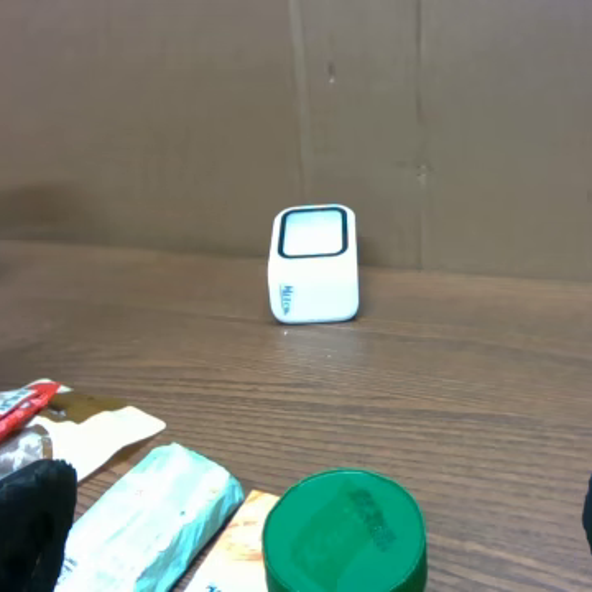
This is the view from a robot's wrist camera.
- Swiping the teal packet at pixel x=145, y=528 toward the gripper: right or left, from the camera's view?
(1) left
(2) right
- (2)
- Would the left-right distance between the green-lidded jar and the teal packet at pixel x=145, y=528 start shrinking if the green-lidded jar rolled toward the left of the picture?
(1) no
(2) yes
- (2)
